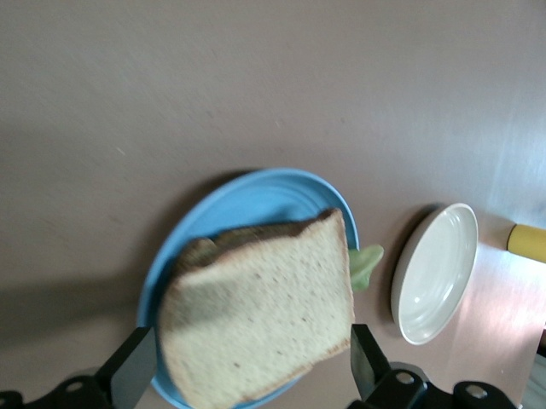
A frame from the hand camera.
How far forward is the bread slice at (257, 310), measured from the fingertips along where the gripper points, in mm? 64
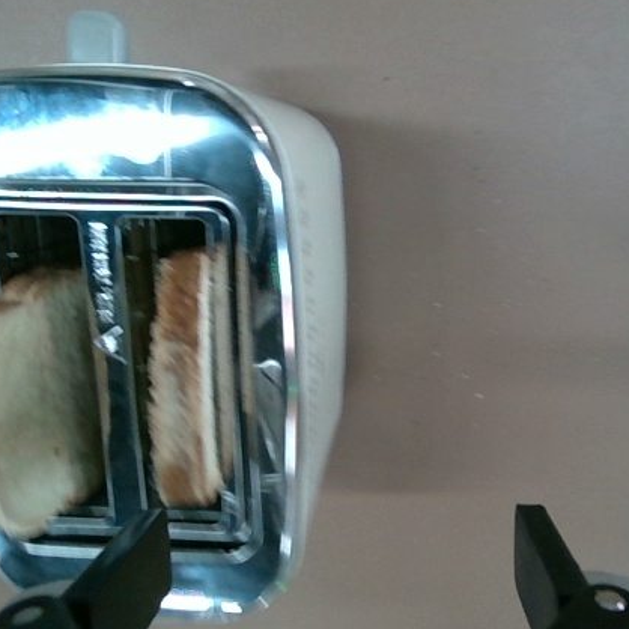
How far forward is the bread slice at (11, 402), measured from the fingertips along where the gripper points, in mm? 56
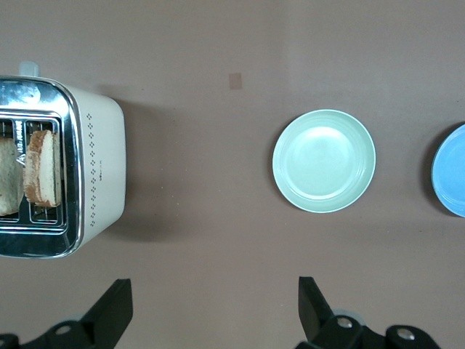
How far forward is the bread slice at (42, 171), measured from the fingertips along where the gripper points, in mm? 185
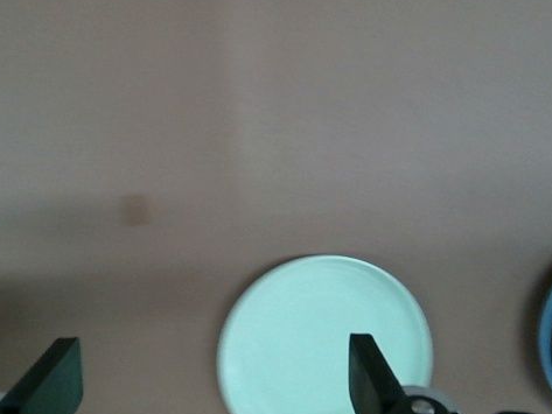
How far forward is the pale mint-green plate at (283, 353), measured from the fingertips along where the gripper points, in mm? 263
